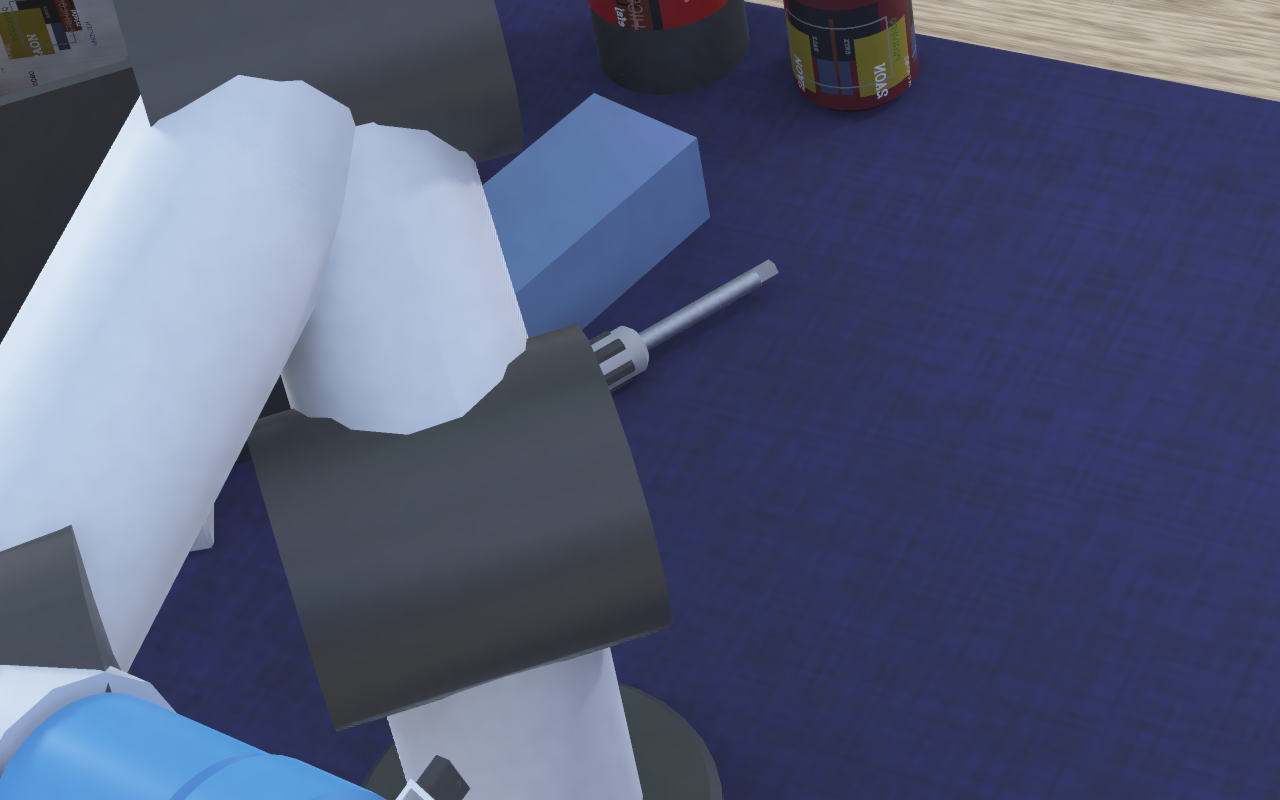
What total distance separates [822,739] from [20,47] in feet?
1.913

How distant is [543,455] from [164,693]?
0.335m

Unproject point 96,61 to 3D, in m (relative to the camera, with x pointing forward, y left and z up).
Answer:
(1.551, 0.270, 0.168)

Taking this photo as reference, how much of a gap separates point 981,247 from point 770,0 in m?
1.206

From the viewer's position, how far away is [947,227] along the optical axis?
143.2cm

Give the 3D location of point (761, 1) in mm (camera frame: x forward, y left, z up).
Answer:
(2595, -101, 331)

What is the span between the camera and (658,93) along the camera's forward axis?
153.1 cm

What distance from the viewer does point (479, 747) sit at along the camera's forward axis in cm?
108.2

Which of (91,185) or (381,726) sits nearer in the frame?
(91,185)

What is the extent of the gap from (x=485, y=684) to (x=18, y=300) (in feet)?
1.109

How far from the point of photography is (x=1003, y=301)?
1390 mm

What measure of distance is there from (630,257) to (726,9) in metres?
0.161

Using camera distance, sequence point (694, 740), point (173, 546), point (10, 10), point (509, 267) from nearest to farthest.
point (173, 546) < point (694, 740) < point (509, 267) < point (10, 10)

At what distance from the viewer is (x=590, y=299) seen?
1.412m

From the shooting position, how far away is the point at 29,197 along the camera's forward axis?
4.135 ft

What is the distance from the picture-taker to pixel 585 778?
1.111 meters

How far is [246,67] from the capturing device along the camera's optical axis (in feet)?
3.318

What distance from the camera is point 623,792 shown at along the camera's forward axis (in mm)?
1139

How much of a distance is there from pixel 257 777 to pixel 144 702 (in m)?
0.071

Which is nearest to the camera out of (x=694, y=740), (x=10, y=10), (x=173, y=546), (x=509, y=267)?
(x=173, y=546)

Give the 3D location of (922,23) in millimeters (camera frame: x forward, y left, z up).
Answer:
(2543, -230, 306)

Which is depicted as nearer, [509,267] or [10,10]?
[509,267]
